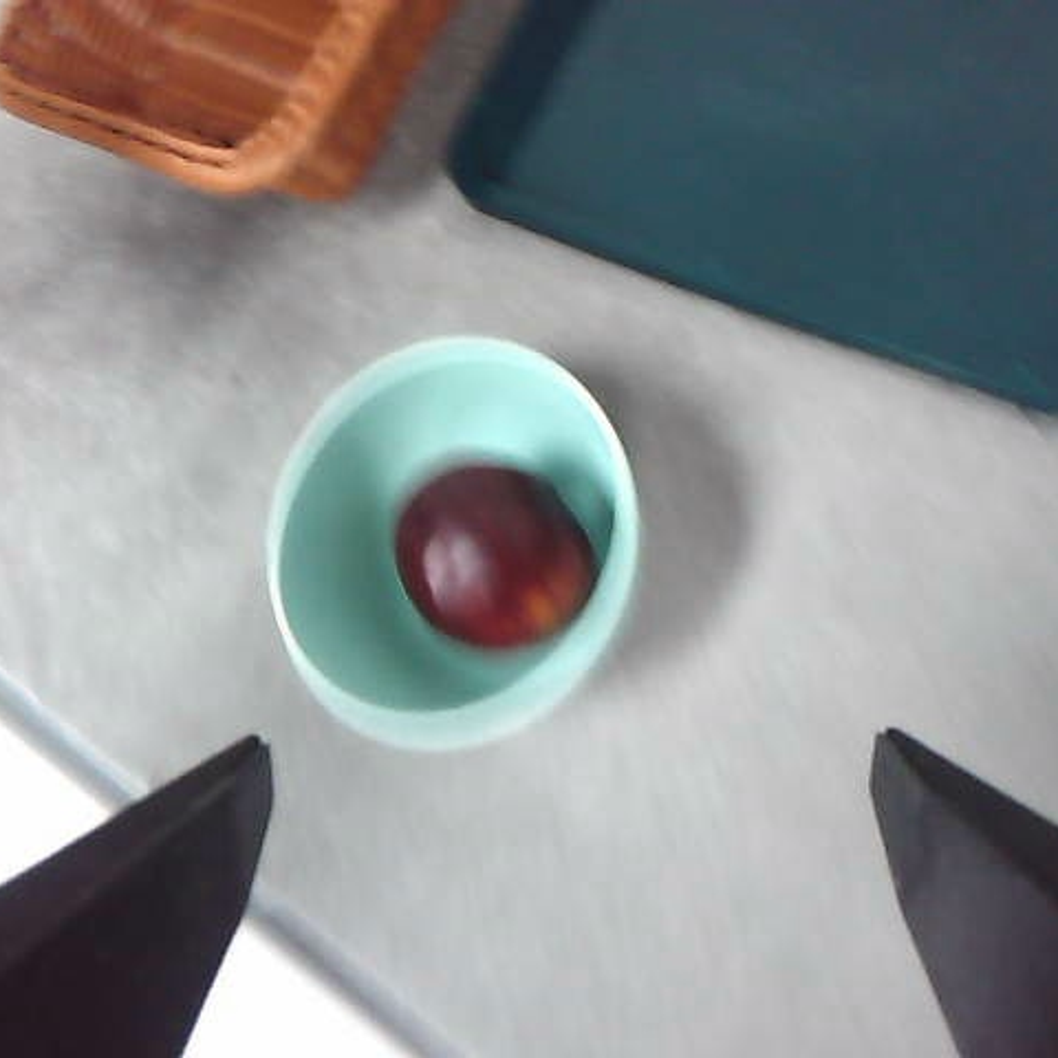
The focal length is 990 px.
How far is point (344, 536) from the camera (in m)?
0.345
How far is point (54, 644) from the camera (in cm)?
40.6
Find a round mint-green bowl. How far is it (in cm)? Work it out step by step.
Position in the image: (448, 402)
Edges: (452, 338), (452, 748)
Span in pixels = 748 − 338 = 410 px
True span ≈ 12.9 cm
Depth = focal length × true span ÷ span in pixels = 990 × 12.9 ÷ 410 = 31.1 cm
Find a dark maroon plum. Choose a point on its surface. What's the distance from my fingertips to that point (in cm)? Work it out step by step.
Where the fingertips would meet: at (578, 764), depth ≈ 12.3 cm
Dark maroon plum: at (497, 567), depth ≈ 28.7 cm
Forward = object depth − fingertip depth = 28.7 − 12.3 = 16.4 cm
Right of the fingertips ≈ -2.2 cm
Down from the fingertips ≈ -1.8 cm
Distance = √(forward² + right² + down²) = √(16.4² + (-2.2)² + (-1.8)²) = 16.6 cm
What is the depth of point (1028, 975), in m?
0.088
